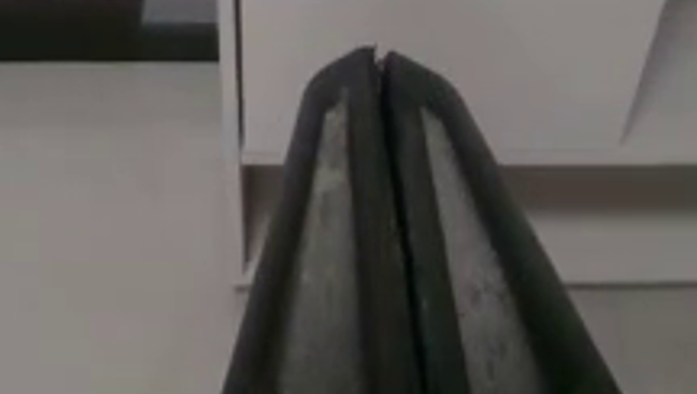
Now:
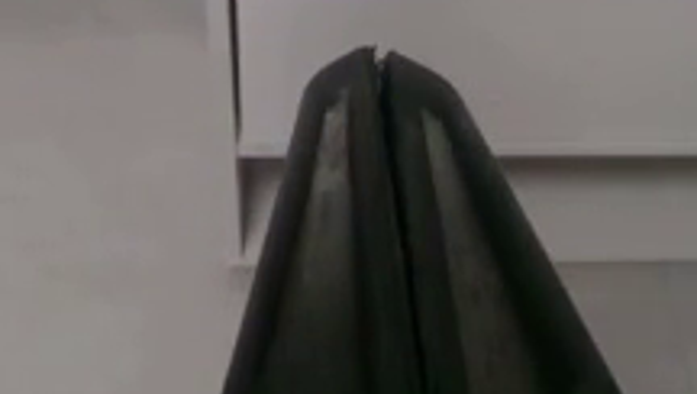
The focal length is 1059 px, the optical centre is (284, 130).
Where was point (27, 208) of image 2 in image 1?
[60, 244]
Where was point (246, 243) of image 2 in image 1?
[248, 263]
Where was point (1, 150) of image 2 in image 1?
[39, 200]
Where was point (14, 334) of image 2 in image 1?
[47, 341]
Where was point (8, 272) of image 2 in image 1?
[43, 294]
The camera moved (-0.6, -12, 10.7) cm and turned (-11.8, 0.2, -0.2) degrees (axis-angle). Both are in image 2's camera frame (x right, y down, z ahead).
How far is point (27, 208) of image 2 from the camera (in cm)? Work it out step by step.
Match in image 1: (60, 244)
Lens distortion: small
Corrected for the turn = (60, 244) rotated by (11.8, -0.2, 0.2) degrees = (56, 24)
Disparity in y = 24 − 208 = -184 px
Pixels from centre = 24 − 130 = -106 px
Depth = (focal length × move down − pixels from centre × move ahead) / disparity = (1059 × (-12) − (-106) × 10.7) / (-184) = (-12708 − (-1134.2)) / (-184) = -11573.8 / (-184) = 62.9 cm
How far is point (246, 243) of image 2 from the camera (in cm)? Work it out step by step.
Match in image 1: (248, 263)
Lens distortion: small
Corrected for the turn = (248, 263) rotated by (11.8, -0.2, 0.2) degrees = (244, 44)
Disparity in y = 44 − 243 = -199 px
Pixels from centre = 44 − 130 = -86 px
Depth = (focal length × move down − pixels from centre × move ahead) / disparity = (1059 × (-12) − (-86) × 10.7) / (-199) = (-12708 − (-920.2)) / (-199) = -11787.8 / (-199) = 59.2 cm
